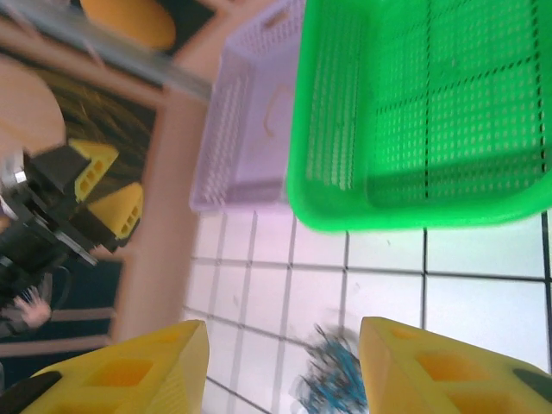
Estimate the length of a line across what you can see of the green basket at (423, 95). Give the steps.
Physical size ~ 23.7 cm
Edge pixels: (294, 115), (544, 115)
Size in the image = 544 - 294 = 250 px
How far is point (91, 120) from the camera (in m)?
0.698
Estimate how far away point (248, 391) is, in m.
0.500
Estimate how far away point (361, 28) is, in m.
0.451
